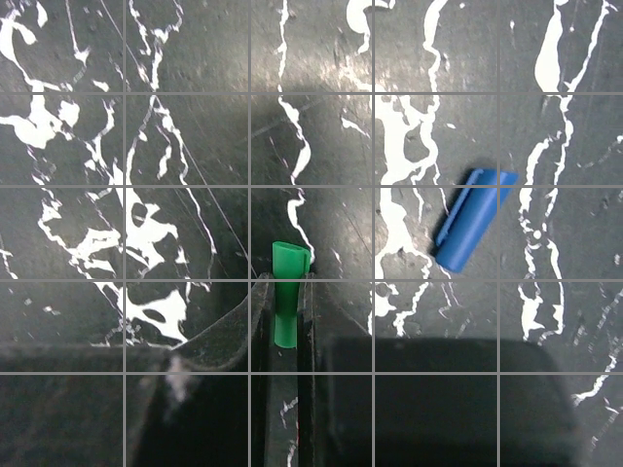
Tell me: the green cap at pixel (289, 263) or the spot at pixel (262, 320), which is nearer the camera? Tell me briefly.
The spot at pixel (262, 320) is the nearer one.
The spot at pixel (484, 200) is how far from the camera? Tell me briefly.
The camera is 0.137 m from the spot at pixel (484, 200).
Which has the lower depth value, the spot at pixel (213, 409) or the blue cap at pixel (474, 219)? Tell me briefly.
The spot at pixel (213, 409) is the nearer one.
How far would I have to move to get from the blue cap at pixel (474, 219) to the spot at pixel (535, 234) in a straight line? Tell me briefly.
They're about 0.034 m apart.
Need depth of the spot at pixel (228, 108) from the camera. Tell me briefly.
About 0.134 m from the camera.
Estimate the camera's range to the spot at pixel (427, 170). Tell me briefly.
Close to 0.143 m.
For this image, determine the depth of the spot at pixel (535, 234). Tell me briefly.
Around 0.152 m.
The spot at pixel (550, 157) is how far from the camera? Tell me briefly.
Somewhere near 0.143 m.
